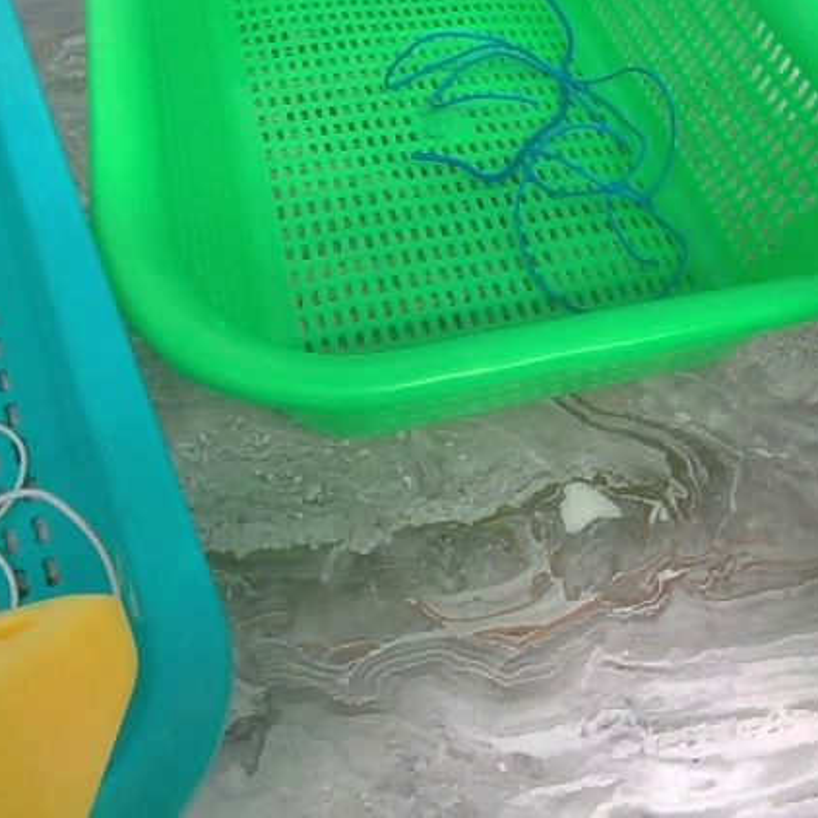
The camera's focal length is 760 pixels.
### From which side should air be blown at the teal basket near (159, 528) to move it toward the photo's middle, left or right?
left

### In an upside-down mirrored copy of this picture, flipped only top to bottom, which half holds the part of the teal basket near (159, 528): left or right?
left

